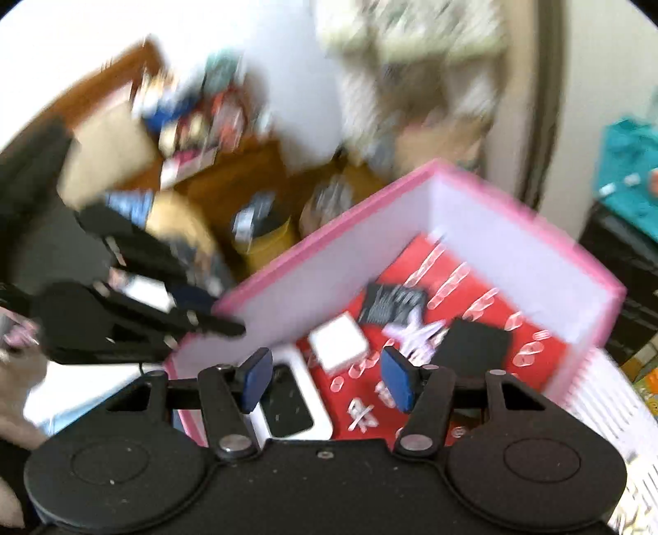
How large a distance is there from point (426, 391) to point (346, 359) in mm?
183

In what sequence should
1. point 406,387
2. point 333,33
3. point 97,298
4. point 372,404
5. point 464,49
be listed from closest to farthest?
point 406,387
point 97,298
point 372,404
point 333,33
point 464,49

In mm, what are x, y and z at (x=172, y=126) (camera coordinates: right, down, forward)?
(-578, -605, 946)

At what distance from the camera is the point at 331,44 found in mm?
612

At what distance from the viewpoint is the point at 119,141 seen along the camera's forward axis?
2.959ft

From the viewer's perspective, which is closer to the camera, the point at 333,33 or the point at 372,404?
the point at 372,404

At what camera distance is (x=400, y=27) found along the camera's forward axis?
57.9 centimetres

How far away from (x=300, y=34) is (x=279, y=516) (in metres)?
1.50

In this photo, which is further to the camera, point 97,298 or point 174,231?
point 174,231

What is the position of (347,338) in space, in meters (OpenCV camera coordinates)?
(0.020, 0.047, 0.272)

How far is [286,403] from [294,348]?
6.0cm

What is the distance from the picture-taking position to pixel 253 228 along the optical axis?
3.403ft

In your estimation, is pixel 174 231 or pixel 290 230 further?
pixel 290 230

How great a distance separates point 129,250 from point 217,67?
3.729ft

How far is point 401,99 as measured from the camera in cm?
123.4

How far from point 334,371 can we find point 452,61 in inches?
37.45

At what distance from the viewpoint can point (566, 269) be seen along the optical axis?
190mm

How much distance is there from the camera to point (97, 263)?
0.15m

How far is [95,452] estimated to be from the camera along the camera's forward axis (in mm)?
43

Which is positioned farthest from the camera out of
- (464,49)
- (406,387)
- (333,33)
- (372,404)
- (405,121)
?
(405,121)

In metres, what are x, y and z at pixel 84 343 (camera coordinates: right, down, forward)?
(-0.119, 0.029, 0.116)

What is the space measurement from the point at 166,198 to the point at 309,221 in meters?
0.61

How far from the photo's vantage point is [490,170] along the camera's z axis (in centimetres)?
110.7
